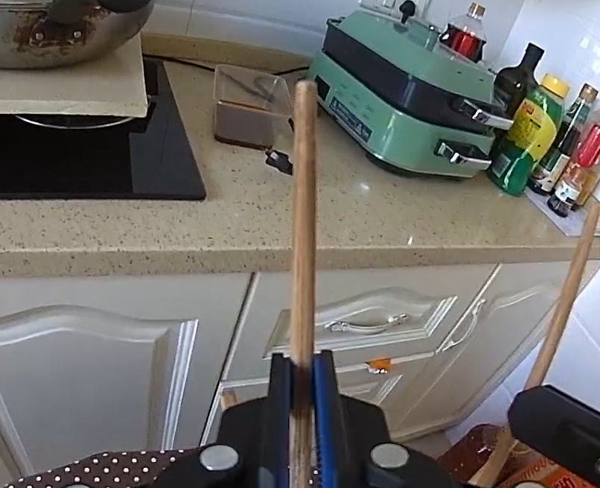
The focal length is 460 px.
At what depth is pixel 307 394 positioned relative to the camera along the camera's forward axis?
0.116 meters

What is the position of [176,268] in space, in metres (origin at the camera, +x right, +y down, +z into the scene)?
(-0.119, 0.023, 0.430)

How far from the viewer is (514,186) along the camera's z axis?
0.802 m

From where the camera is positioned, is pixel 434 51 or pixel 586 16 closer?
pixel 434 51

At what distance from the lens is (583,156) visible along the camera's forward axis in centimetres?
80.4

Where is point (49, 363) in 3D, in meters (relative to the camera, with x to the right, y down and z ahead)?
(-0.297, 0.140, 0.472)

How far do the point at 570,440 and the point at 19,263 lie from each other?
0.417m

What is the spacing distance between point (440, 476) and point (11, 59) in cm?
52.2

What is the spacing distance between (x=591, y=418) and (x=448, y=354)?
764mm

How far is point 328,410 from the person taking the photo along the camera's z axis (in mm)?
93

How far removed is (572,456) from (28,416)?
65.2 centimetres

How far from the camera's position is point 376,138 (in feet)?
2.152

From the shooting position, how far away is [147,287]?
444 mm

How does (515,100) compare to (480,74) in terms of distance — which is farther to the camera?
(515,100)

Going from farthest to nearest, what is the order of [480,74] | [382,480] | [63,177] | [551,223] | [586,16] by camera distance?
[586,16]
[551,223]
[480,74]
[63,177]
[382,480]

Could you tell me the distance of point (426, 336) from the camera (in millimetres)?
741

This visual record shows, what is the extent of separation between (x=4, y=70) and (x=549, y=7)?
1.189 metres

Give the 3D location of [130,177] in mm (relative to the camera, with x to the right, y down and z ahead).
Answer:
(-183, -72, 469)

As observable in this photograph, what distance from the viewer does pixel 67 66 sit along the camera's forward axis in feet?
1.544

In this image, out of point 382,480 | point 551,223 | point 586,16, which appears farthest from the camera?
point 586,16

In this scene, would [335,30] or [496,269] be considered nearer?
[496,269]

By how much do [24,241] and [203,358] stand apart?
0.282 meters

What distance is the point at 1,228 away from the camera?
36.0 cm
